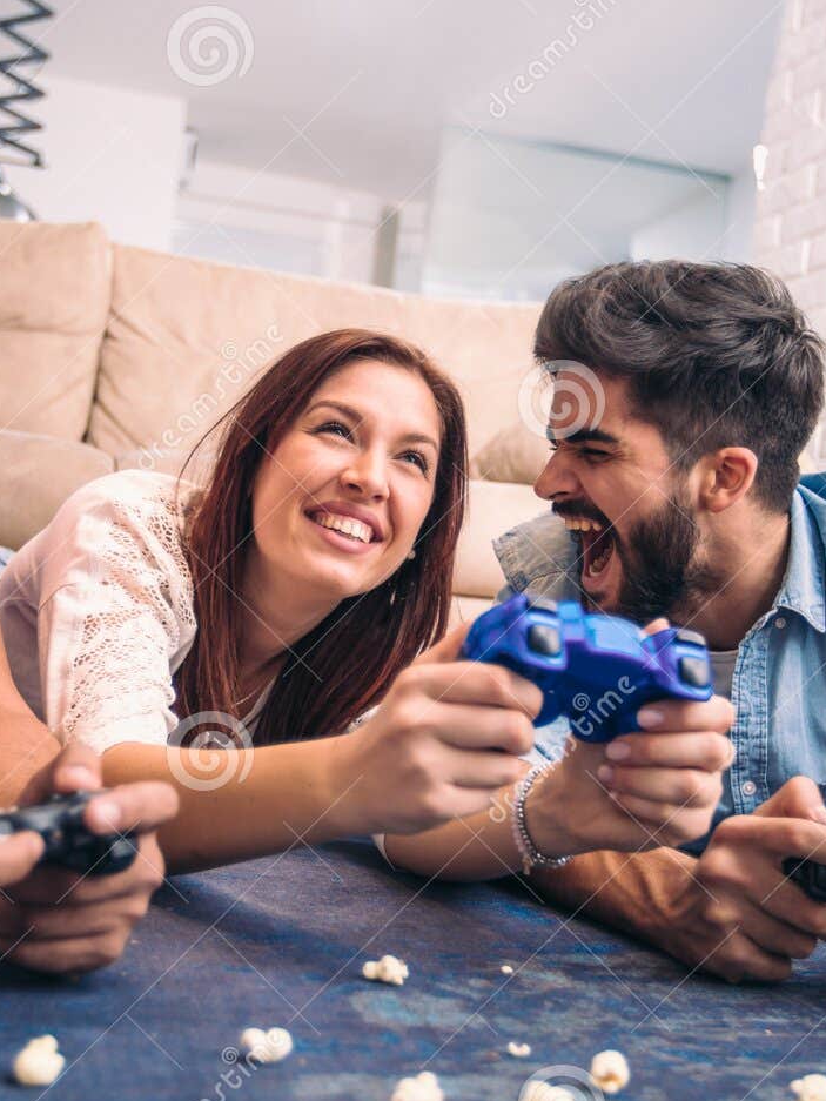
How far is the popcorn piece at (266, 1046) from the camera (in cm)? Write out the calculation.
Edges: (238, 1046), (294, 1046)
Real size ≈ 2.9 cm
Apparent size = 294 - 238 = 56 px
Focal length ≈ 1310 px
Distance from the camera = focal length * real size / apparent size = 1310 * 2.9 / 56 = 67.8 cm
